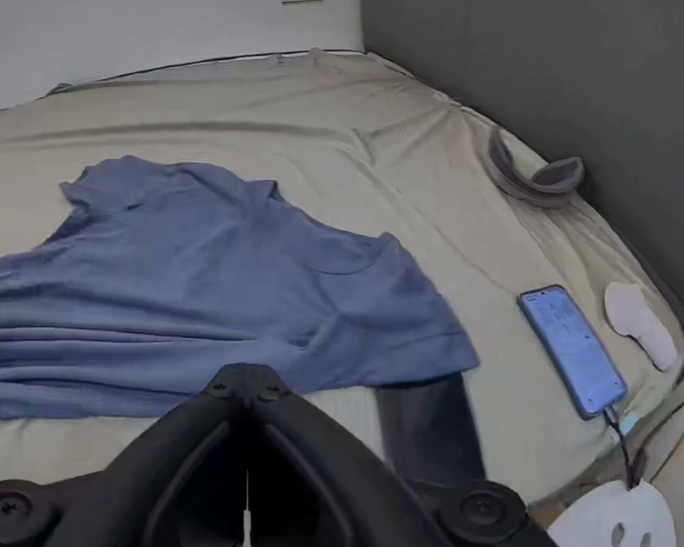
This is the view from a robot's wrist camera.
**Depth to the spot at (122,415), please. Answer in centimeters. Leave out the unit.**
23.6

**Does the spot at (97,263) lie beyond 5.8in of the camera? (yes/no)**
Yes.

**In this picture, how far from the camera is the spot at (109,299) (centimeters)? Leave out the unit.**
31.4

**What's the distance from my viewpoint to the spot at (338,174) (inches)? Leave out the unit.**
20.7

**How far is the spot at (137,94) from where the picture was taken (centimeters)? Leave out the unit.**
80.6

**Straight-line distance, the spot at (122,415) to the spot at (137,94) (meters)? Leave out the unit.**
0.975

